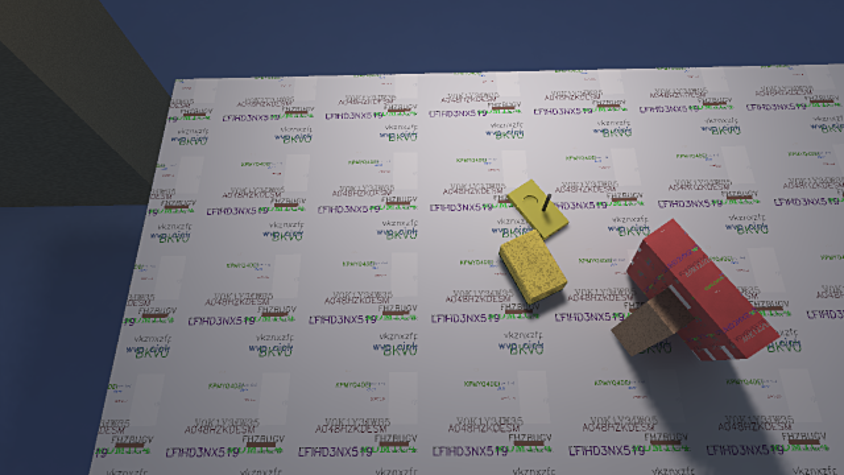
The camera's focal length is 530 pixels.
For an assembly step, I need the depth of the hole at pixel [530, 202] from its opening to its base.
Roughly 0.2 inches

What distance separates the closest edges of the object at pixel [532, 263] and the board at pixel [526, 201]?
Roughly 0.4 inches

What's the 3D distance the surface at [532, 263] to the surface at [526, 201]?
Roughly 4.7 inches

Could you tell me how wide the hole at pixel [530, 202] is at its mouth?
Roughly 1.0 inches

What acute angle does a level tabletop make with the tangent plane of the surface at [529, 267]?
Roughly 0 deg

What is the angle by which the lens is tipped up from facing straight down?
Roughly 23 deg

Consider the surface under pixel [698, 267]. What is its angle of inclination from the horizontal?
Roughly 17 deg

